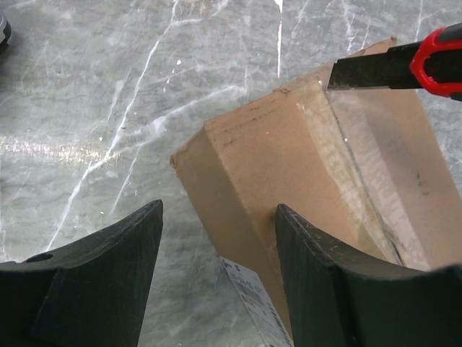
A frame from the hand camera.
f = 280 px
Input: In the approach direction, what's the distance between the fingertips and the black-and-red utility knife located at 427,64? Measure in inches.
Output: 1.2 in
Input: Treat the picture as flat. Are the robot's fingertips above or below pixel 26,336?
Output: above
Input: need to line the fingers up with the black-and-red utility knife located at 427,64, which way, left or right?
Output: right
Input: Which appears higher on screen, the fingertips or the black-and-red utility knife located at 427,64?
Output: the black-and-red utility knife located at 427,64
